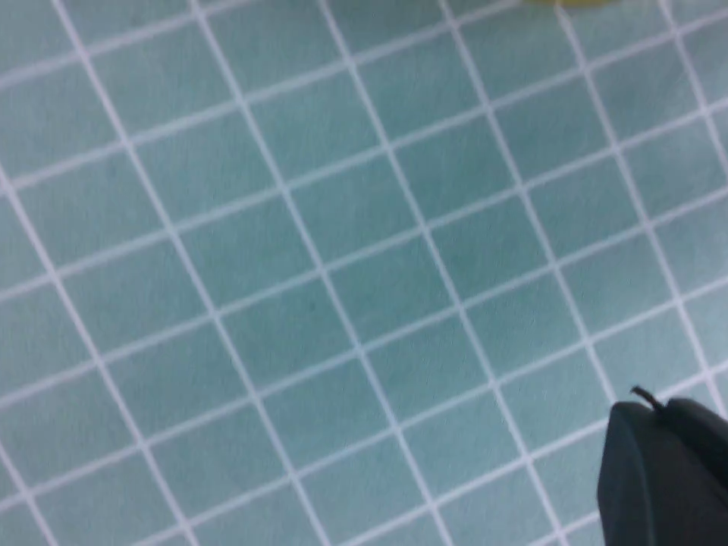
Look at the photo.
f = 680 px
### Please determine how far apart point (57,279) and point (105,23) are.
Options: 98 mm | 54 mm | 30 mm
98 mm

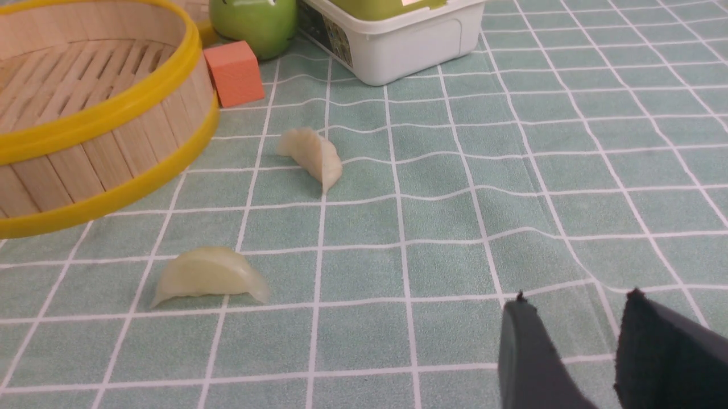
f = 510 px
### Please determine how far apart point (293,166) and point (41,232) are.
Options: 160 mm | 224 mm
160 mm

